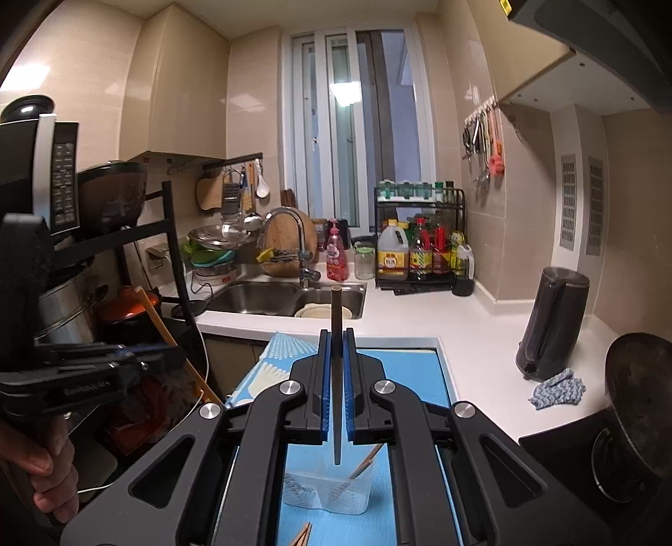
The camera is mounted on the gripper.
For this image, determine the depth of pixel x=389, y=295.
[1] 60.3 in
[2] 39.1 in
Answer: 2
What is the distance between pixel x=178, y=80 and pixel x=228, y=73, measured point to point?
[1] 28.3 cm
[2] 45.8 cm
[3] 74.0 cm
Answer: 2
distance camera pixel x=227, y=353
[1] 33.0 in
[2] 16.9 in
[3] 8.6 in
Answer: 1
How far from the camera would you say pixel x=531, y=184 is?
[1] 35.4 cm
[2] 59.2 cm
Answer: 2
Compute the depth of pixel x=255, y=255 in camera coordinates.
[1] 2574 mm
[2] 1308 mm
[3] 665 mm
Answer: 2
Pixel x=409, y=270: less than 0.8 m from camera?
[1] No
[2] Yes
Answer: 1
